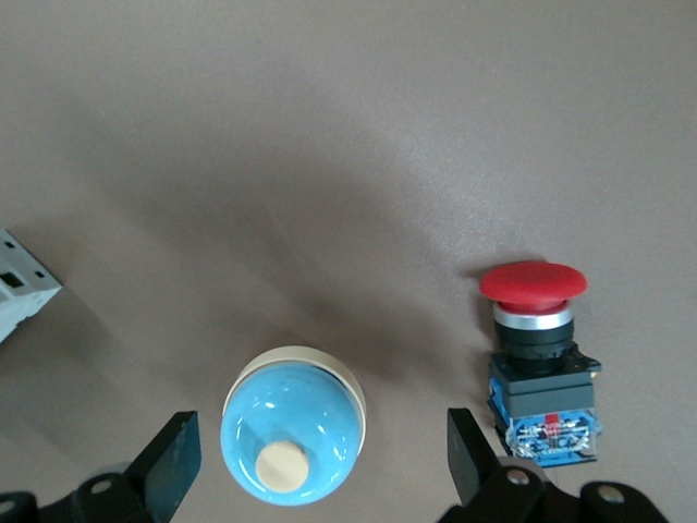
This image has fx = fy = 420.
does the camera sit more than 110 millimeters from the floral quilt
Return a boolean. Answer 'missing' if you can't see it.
missing
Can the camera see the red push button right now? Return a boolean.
true
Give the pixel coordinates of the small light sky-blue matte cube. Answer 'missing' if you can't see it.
missing
